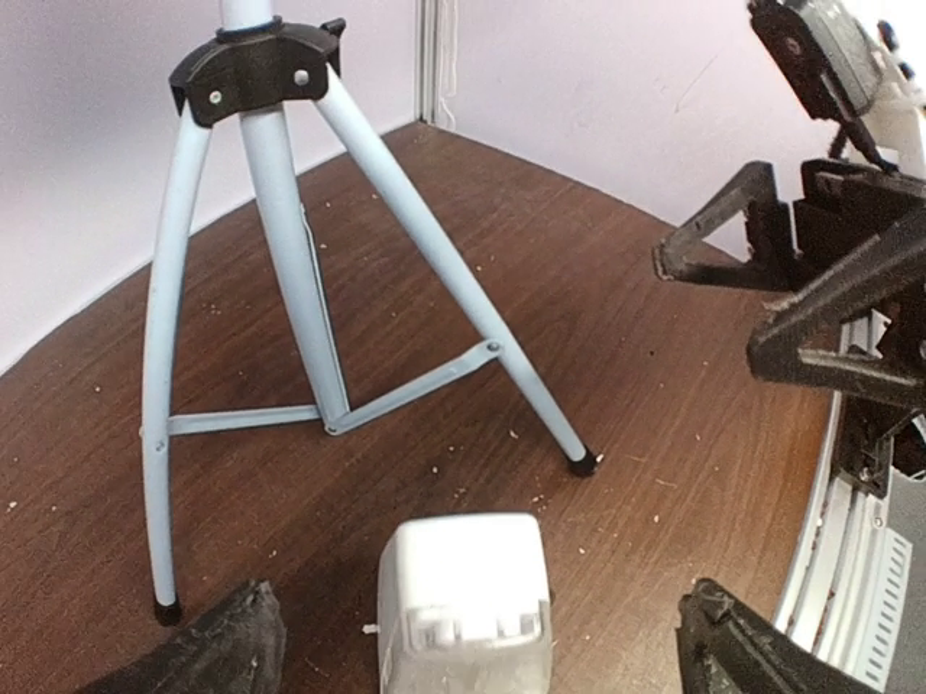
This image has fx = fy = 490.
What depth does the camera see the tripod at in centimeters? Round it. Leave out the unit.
14
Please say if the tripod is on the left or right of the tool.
left
